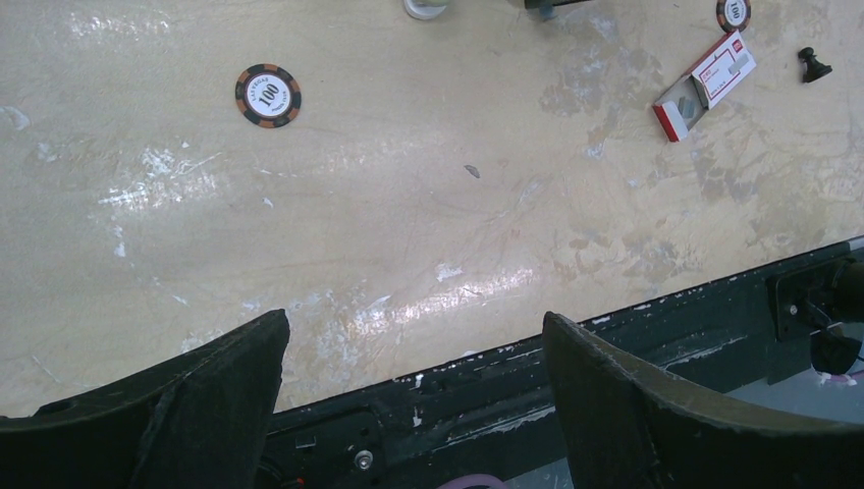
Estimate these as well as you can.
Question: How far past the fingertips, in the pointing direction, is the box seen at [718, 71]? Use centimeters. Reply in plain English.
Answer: Estimated 29.1 cm.

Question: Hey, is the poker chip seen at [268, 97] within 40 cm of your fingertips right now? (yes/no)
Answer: yes

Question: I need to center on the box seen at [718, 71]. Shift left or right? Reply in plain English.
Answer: Looks like right.

